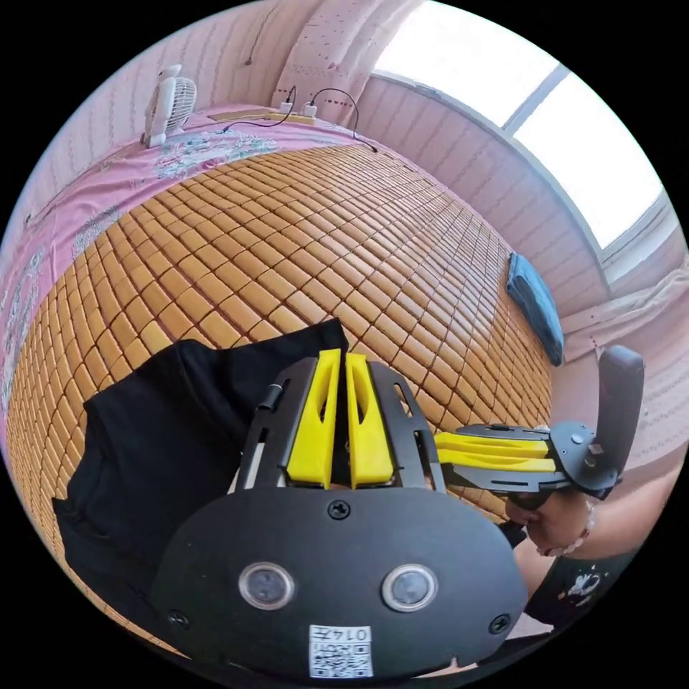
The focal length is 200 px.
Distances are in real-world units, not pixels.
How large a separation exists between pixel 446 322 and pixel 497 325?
0.584ft

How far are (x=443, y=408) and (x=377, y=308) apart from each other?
0.531ft

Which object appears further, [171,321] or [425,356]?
[425,356]

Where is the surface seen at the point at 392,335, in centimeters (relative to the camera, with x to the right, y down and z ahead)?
(6.0, -2.1, 25.8)

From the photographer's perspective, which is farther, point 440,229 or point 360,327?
point 440,229

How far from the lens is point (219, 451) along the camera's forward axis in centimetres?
14.9

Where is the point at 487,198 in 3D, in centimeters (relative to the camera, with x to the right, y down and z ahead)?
(99.5, -107.4, 95.6)

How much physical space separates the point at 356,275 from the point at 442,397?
20.8 cm

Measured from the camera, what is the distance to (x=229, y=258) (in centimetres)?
22.1

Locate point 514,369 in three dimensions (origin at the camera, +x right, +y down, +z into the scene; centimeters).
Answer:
(36.1, 3.9, 34.2)

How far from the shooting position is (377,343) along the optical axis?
24.6 cm

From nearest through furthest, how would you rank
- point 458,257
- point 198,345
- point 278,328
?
1. point 198,345
2. point 278,328
3. point 458,257

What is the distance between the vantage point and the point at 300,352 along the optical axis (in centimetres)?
21.0

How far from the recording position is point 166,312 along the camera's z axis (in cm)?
17.3

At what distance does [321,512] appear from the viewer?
0.045 m

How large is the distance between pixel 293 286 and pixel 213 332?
109 mm

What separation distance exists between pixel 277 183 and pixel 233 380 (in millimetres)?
388

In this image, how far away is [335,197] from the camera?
1.114ft

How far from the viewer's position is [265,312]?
21.4cm

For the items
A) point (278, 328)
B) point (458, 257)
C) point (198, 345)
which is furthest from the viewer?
point (458, 257)

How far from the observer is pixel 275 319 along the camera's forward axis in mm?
215

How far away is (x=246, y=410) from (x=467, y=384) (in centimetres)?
29.9

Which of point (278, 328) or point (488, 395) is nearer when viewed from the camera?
point (278, 328)
